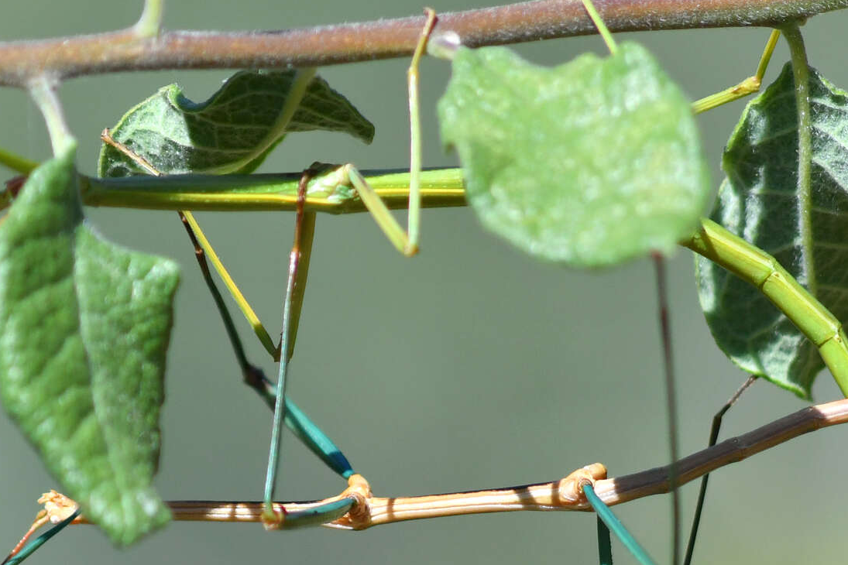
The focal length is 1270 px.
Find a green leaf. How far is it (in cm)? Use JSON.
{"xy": [81, 350], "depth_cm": 8.9}
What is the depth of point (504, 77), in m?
0.090
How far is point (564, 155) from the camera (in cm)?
8.3
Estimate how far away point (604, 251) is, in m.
0.076
